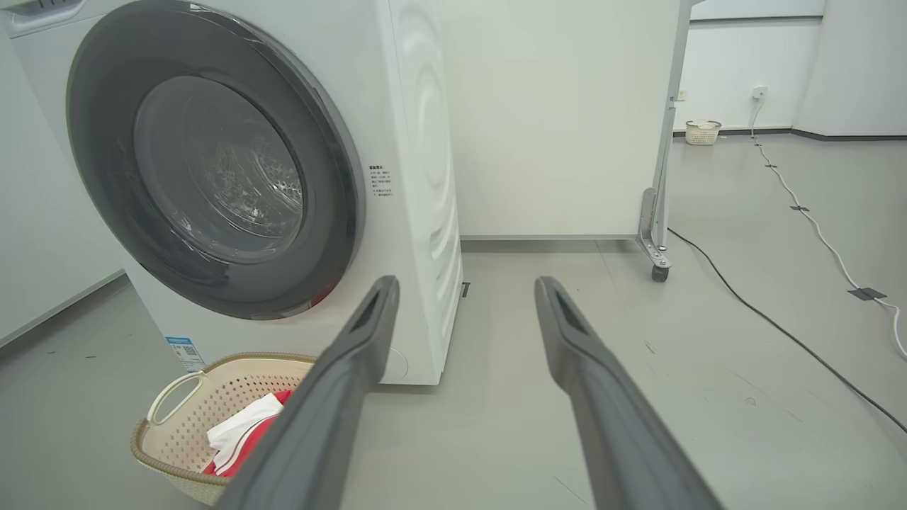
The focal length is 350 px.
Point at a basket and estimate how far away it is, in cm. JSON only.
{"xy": [253, 374], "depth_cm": 67.5}
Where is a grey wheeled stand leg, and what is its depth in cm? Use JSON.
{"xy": [647, 217], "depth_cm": 109.8}
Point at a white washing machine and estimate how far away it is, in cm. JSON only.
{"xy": [246, 114], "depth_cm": 49.7}
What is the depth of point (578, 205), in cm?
112.0
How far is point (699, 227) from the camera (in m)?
1.325
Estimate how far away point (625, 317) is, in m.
0.898
